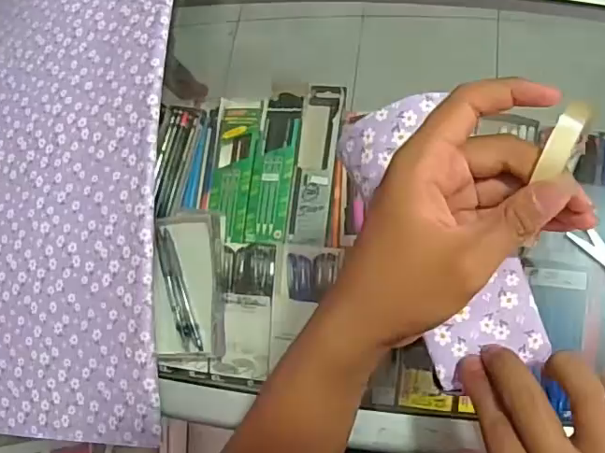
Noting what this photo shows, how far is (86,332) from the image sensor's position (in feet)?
1.441

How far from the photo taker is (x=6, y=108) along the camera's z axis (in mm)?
518

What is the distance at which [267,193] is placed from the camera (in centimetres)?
64.4

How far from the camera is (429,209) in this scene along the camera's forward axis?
0.847 feet

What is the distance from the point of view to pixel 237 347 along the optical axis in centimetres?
59.8

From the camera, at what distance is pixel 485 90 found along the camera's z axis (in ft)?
0.846

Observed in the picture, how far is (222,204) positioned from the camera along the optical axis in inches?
25.60
